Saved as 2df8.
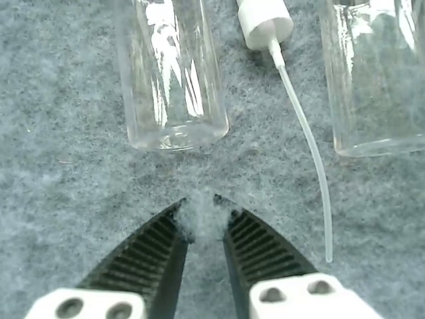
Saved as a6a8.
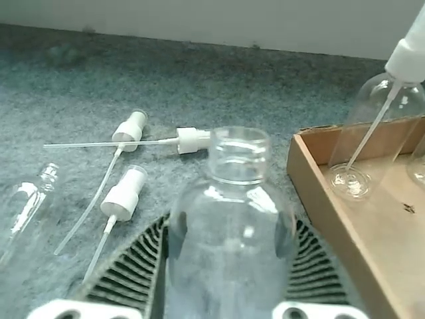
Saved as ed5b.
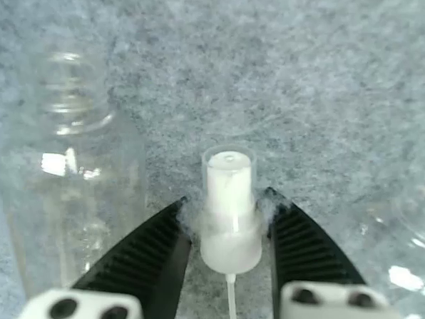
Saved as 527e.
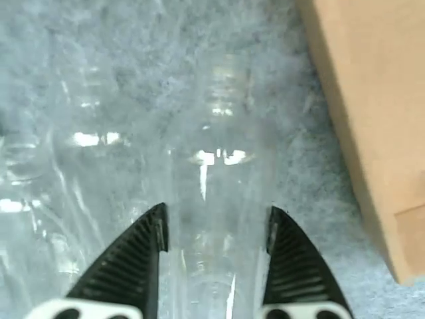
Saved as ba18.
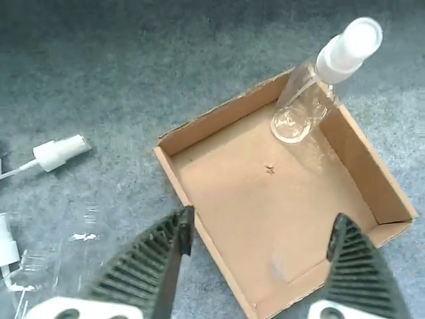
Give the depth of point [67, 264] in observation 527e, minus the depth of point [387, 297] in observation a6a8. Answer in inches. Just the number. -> 1.6
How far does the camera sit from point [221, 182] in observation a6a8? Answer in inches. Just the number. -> 4.1
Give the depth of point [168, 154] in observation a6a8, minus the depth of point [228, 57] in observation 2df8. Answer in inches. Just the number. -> 4.9
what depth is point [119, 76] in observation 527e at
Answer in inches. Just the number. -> 4.9
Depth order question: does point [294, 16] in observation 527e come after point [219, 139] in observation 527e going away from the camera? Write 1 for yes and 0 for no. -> 0
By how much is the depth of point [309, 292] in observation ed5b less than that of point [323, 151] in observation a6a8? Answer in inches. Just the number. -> 7.1
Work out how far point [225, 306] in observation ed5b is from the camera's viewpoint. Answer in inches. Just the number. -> 6.5
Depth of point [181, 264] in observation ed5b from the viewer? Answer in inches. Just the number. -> 4.5
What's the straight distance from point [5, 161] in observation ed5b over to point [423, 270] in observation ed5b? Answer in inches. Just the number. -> 7.2
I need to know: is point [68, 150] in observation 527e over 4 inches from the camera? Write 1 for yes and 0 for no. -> 1
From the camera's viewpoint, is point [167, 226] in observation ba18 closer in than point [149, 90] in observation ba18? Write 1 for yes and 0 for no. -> 1
